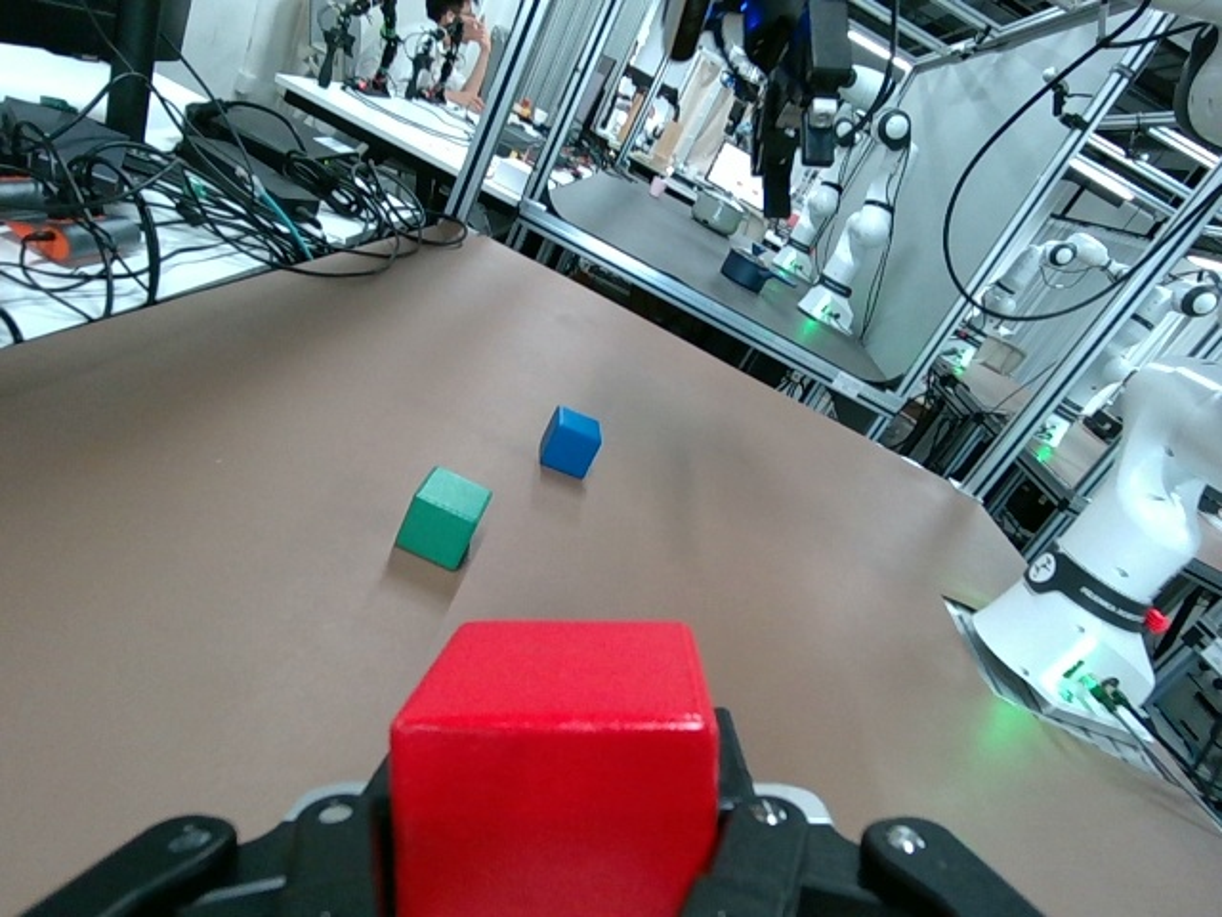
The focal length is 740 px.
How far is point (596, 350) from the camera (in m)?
1.20
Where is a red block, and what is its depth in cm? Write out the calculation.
Location: (554, 744)
Edge pixels: (392, 768), (716, 768)
Span in pixels = 716 - 392 = 324 px
True span: about 5.1 cm
Distance from the camera = focal length * true span / span in pixels = 740 * 5.1 / 324 = 11.6 cm
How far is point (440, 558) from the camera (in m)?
0.56
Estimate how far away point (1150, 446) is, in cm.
78.7
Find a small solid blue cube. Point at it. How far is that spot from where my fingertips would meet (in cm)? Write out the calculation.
Where the fingertips would meet: pixel (570, 747), depth: about 16.4 cm
Small solid blue cube: pixel (569, 444), depth: about 77.6 cm
Ahead = object depth - fingertip depth = 77.6 - 16.4 = 61.2 cm
Right of the fingertips: about -3.9 cm
Down from the fingertips: about -8.6 cm
Straight-line distance = sqrt(ahead^2 + right^2 + down^2) = sqrt(61.2^2 + (-3.9)^2 + (-8.6)^2) = 61.9 cm
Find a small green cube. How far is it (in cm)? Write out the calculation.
Location: (447, 507)
Edge pixels: (425, 557), (461, 477)
Span in pixels = sqrt((461 - 425)^2 + (557 - 477)^2) = 88 px
True span: about 6.9 cm
Distance from the camera = focal length * true span / span in pixels = 740 * 6.9 / 88 = 58.0 cm
